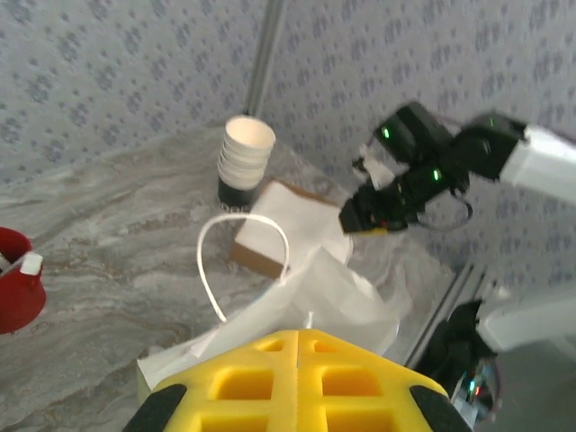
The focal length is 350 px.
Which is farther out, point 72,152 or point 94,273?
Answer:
point 72,152
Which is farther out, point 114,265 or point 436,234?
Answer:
point 436,234
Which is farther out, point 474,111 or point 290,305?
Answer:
point 474,111
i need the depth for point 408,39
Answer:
approximately 72.7 cm
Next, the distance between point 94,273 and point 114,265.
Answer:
approximately 3.2 cm
